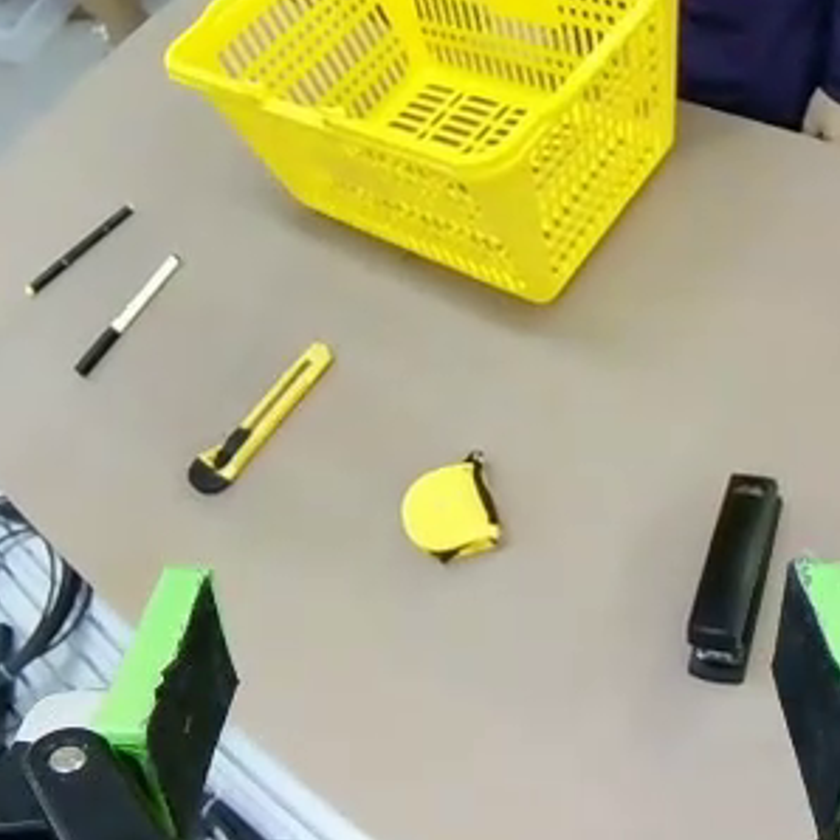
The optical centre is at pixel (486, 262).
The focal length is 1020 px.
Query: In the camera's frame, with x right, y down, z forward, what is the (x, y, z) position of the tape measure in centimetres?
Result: (-1.8, 15.1, 63.6)
